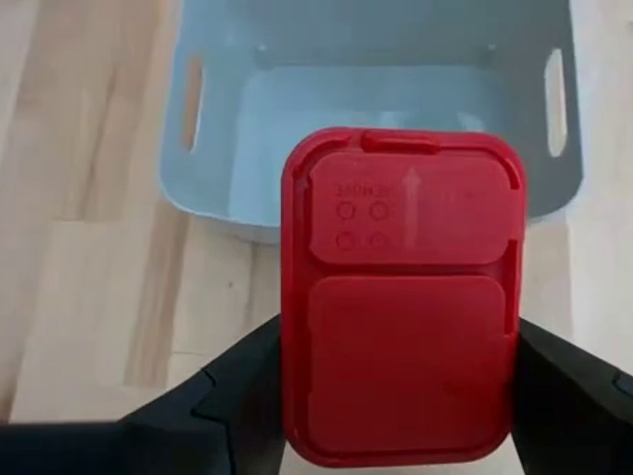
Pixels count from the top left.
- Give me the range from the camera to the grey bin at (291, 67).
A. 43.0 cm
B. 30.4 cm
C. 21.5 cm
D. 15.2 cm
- B
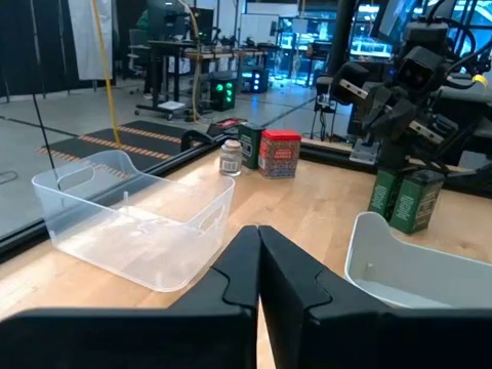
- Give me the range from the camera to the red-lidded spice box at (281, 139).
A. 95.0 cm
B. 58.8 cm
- B
